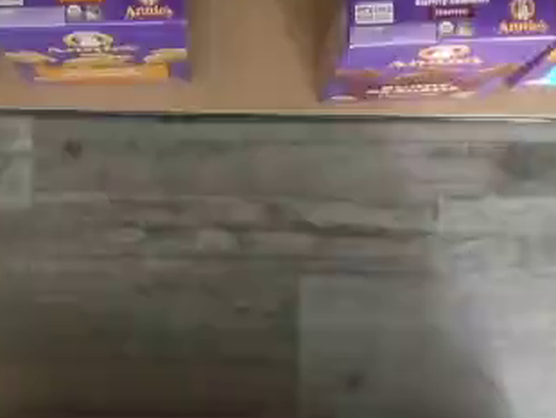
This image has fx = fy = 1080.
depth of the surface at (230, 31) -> About 93.5 cm.
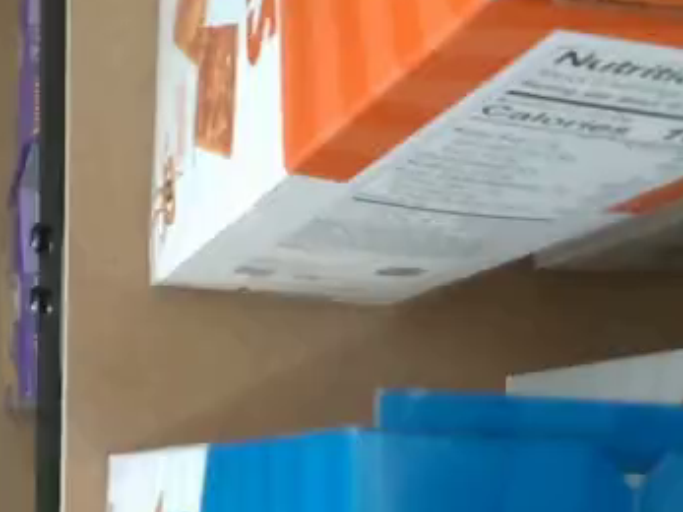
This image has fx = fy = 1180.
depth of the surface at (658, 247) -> About 32.6 cm.
